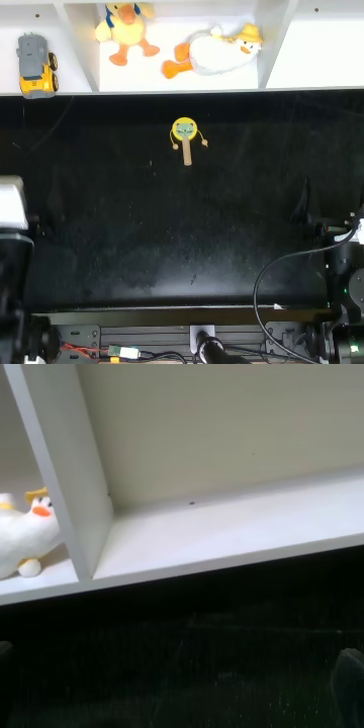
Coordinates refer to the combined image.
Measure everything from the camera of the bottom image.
(1) How far sideways must you move the gripper to be aligned with the white divider seen at [61, 465], in millimetres? Roughly is fine.
Solution: Left by 105 mm.
(2) After going 400 mm forward, am I still short of the white divider seen at [61, 465]? Answer yes or no.
Solution: No.
(3) What is the forward (approach-axis) distance from the jaw tips to the white plush goose seen at [6, 541], in millimetres? Roughly is fine.
Solution: 209 mm.
